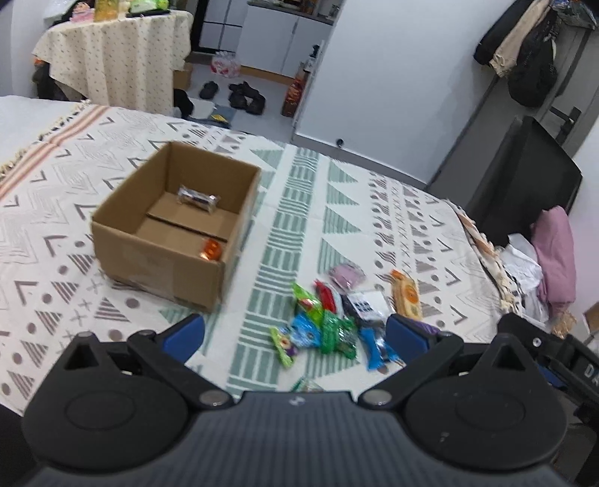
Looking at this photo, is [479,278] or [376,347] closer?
[376,347]

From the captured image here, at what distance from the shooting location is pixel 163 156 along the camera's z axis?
0.363 meters

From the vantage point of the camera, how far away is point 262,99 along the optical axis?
1713mm

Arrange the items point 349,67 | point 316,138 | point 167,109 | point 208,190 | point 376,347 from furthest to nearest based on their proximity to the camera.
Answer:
point 316,138, point 349,67, point 167,109, point 208,190, point 376,347

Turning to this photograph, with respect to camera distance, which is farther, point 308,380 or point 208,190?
point 208,190

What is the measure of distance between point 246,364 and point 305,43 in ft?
8.687

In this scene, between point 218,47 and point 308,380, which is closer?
point 308,380

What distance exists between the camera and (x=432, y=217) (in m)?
0.596

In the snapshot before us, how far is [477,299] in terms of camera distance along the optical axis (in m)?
0.453

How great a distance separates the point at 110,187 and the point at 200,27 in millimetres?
3137

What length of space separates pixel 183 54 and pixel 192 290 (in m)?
0.939

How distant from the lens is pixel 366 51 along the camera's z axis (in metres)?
1.127

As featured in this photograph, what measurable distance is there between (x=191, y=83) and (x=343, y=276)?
7.073 feet

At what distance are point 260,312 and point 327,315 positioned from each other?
0.083 m

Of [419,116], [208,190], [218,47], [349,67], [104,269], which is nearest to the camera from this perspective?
[104,269]

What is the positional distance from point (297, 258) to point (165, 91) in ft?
2.645

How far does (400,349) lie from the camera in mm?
119

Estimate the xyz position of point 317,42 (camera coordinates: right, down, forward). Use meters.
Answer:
(0.196, -1.859, 2.004)

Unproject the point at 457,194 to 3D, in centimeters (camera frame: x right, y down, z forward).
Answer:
(89.3, -30.1, 133.3)

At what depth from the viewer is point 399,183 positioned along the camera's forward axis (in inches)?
25.61

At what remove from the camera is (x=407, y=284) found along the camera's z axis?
414 mm

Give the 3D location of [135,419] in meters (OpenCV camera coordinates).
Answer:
(-0.036, 0.038, 0.046)

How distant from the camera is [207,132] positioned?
58.7cm
